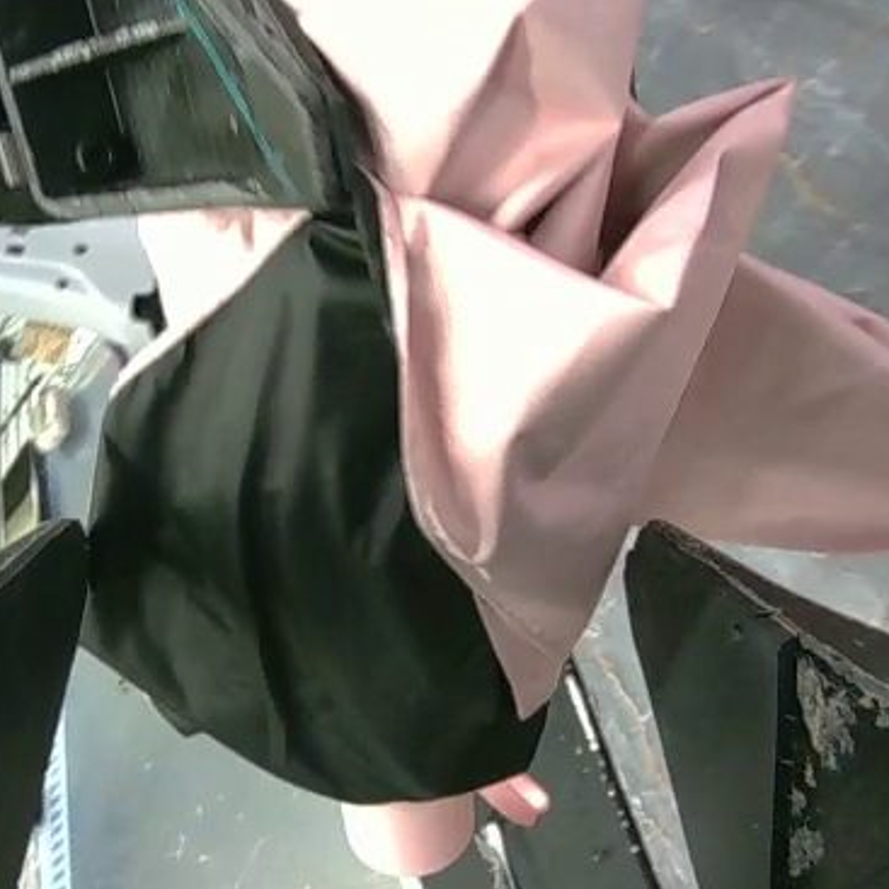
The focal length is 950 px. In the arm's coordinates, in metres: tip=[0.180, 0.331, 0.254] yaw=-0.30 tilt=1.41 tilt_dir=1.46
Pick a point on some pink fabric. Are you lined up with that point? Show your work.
Pink fabric: pixel (616, 374)
Where the gripper would land, going straight down: (353, 539)
Gap right in the picture ≈ 0.059 m
Gap up in the picture ≈ 0.000 m
Picture right, in the arm's axes = (cos(yaw), sin(yaw)) = (cos(-0.30), sin(-0.30)) = (0.955, -0.296)
Picture up, in the arm's axes = (-sin(yaw), cos(yaw)) = (0.296, 0.955)
Move = gap right × picture right + gap up × picture up = 0.059 × (0.955, -0.296) + 0.000 × (0.296, 0.955) = (0.056, -0.017) m
Target = tip + move = (0.180, 0.331) + (0.056, -0.017) = (0.236, 0.314) m
Distance to move = √(0.056² + (-0.017)²) = 0.059 m
Lined up (within 0.02 m)? 0.059 ≥ 0.02, so no
